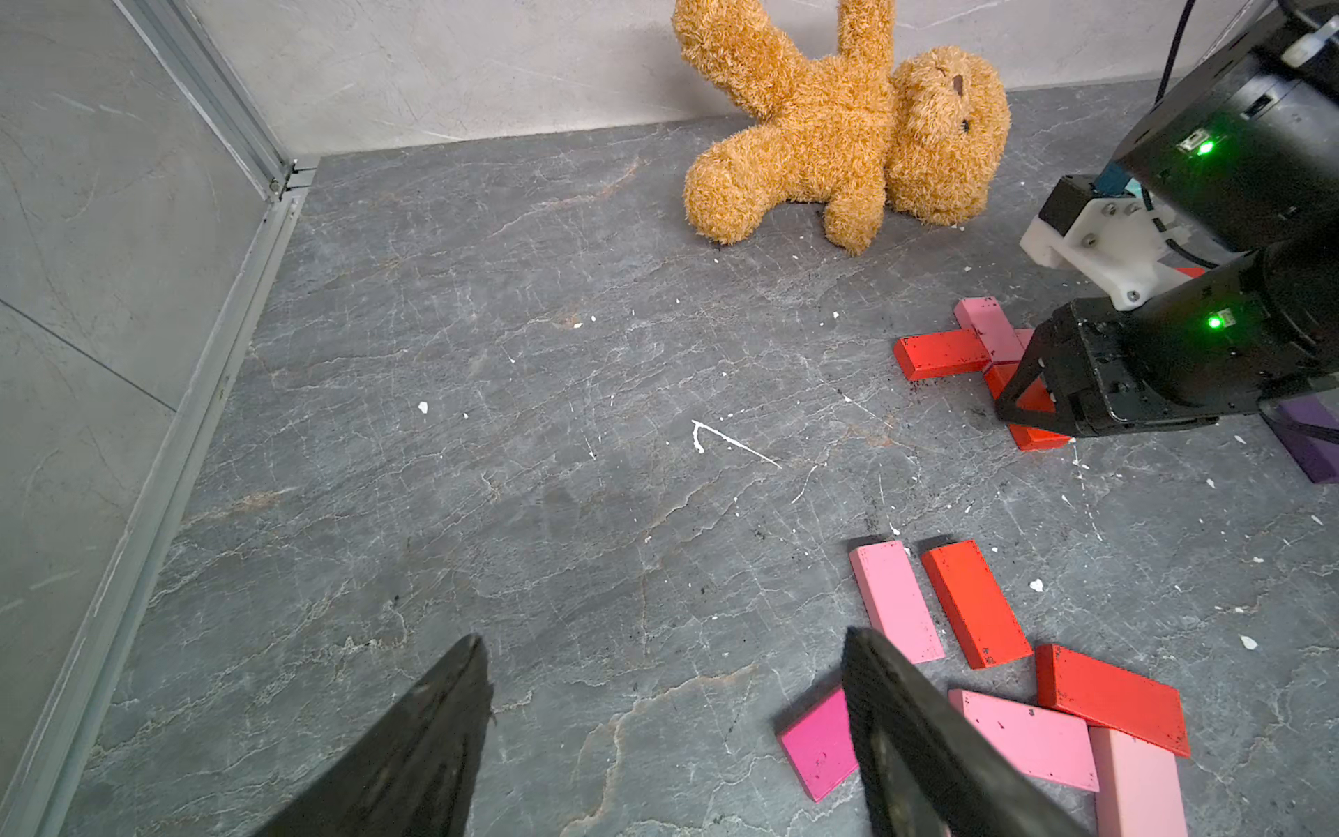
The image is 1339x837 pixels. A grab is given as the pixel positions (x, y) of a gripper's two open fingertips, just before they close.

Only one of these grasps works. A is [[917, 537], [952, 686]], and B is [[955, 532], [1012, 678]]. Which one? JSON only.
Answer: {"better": "B", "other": "slips"}

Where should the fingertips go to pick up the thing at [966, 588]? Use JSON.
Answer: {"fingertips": [[923, 541], [1018, 675]]}

